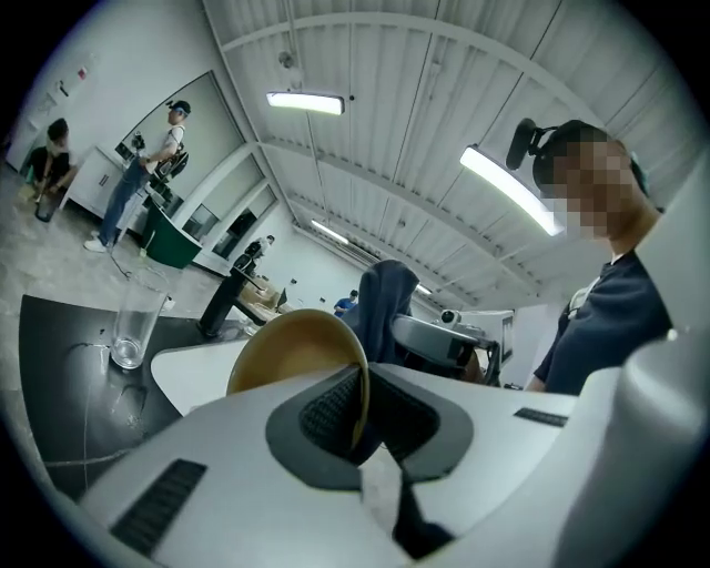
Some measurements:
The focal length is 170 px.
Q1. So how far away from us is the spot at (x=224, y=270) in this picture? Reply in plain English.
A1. Along the camera's viewing axis, the spot at (x=224, y=270) is 3669 mm out.

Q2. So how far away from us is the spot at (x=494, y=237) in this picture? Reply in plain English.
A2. Along the camera's viewing axis, the spot at (x=494, y=237) is 1942 mm out.

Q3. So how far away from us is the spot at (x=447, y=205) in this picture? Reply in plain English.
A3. Along the camera's viewing axis, the spot at (x=447, y=205) is 2022 mm out.

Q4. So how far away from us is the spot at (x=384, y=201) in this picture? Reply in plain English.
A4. Along the camera's viewing axis, the spot at (x=384, y=201) is 2680 mm out.

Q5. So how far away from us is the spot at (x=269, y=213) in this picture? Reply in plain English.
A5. Along the camera's viewing axis, the spot at (x=269, y=213) is 4137 mm out.

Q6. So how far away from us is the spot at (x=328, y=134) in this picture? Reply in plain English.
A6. Along the camera's viewing axis, the spot at (x=328, y=134) is 1952 mm out.

